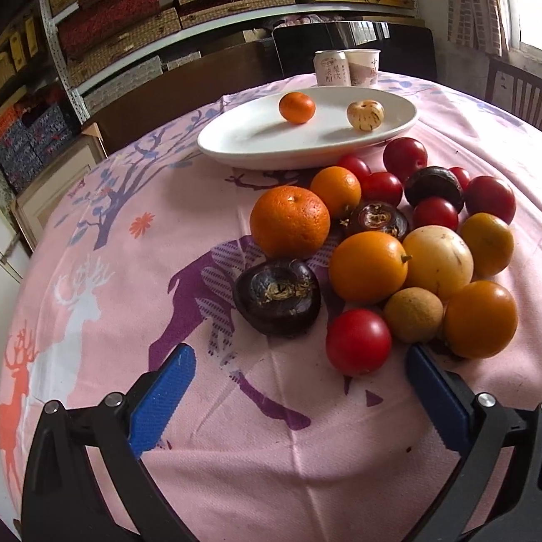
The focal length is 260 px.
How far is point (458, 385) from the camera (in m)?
0.071
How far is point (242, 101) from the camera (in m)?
0.431
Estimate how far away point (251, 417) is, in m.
0.106
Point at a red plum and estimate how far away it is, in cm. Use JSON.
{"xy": [358, 341], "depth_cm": 9.7}
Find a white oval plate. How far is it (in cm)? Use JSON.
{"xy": [261, 141], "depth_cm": 26.8}
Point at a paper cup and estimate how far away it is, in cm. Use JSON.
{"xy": [364, 67], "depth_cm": 35.0}
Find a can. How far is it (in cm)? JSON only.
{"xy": [331, 68], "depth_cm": 34.3}
